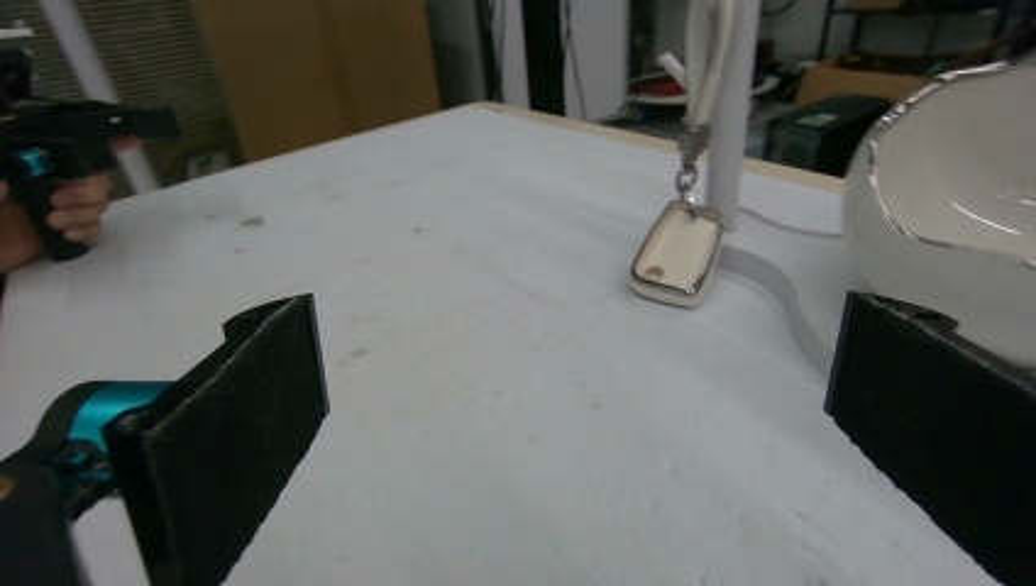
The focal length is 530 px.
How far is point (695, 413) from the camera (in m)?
0.218
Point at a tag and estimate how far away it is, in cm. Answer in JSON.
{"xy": [678, 255], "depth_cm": 29.7}
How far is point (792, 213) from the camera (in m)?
0.360
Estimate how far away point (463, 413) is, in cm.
23.2
